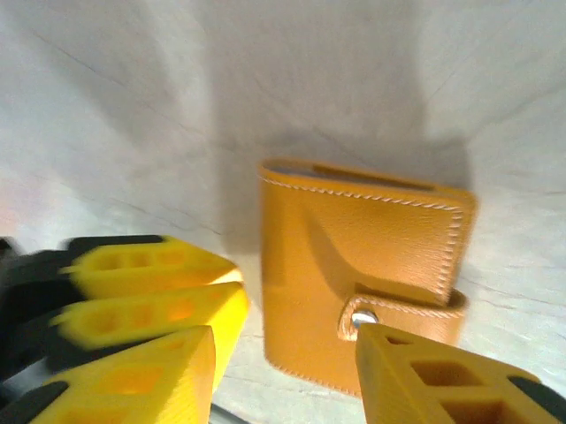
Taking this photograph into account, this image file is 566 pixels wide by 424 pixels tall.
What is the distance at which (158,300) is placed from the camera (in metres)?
0.12

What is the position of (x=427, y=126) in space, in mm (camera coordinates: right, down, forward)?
(49, -28, 113)

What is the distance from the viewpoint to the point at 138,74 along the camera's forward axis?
6.10 inches

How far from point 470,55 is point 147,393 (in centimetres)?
11.7

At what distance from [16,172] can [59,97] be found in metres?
0.09

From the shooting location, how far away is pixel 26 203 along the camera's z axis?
248mm

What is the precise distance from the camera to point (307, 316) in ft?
0.48

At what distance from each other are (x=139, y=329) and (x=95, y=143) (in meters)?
0.12

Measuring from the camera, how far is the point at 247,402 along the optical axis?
23.3 cm

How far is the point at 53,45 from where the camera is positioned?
17.0cm

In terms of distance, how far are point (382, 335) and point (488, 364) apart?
0.02 metres

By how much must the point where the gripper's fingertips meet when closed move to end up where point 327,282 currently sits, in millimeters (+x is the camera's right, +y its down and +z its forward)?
(17, -8, 41)

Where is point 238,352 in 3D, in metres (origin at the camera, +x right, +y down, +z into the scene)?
(-0.025, 0.086, 0.213)

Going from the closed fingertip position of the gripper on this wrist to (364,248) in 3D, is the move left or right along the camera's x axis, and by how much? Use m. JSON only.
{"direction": "right", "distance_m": 0.029}

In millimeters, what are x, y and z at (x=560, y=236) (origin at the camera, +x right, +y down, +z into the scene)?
(90, 7, 110)

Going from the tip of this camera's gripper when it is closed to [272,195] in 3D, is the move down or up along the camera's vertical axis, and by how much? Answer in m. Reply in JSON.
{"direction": "up", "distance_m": 0.042}

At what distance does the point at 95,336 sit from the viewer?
0.10m

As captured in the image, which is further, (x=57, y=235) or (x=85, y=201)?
(x=57, y=235)

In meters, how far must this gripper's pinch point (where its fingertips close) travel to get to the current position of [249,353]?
0.13

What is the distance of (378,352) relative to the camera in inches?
2.89

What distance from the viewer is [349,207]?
0.12 metres

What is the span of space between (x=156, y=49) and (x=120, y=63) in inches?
0.94

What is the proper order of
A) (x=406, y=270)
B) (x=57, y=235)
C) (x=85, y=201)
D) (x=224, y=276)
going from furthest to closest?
(x=57, y=235) → (x=85, y=201) → (x=224, y=276) → (x=406, y=270)

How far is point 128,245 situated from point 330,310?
3.43 inches

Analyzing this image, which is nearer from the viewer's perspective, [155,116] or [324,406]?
[155,116]

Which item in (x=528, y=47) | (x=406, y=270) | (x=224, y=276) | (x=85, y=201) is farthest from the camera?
(x=85, y=201)

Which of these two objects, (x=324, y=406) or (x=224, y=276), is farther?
(x=324, y=406)
